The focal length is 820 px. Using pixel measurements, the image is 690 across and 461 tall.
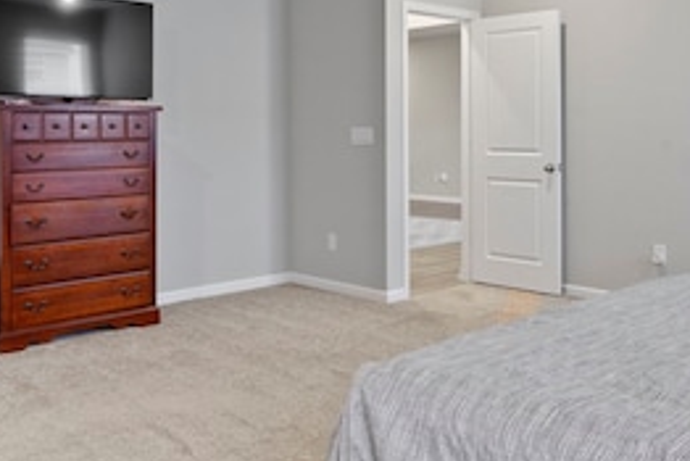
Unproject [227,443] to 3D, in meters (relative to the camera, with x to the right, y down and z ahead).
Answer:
(-0.43, 0.77, 3.20)

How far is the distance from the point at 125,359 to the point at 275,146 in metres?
2.30

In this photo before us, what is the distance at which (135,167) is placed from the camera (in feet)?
16.0

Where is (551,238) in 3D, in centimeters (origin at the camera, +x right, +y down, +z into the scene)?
(142, 4, 559)

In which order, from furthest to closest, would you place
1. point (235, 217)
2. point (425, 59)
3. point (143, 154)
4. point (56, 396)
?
point (425, 59)
point (235, 217)
point (143, 154)
point (56, 396)

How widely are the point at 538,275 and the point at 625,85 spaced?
1.43m

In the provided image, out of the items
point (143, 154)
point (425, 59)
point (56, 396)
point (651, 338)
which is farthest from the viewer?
point (425, 59)

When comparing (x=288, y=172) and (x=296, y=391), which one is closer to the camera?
(x=296, y=391)

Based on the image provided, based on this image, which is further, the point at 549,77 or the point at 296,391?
the point at 549,77

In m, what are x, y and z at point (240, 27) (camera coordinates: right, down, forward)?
(-0.75, -1.48, 5.82)

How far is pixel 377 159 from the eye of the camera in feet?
18.0

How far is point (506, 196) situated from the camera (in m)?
5.84

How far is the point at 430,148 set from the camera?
11.4 metres

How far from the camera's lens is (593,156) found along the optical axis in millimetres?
5383

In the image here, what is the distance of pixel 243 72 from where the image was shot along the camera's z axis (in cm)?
588

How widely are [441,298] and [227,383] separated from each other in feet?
6.95

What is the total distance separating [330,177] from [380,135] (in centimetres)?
61

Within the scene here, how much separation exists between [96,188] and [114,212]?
7.3 inches

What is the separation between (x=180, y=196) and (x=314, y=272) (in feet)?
3.74

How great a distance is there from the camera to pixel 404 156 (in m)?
5.48

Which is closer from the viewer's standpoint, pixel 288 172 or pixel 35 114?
pixel 35 114

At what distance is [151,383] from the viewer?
393 cm

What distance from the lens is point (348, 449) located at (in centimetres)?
199
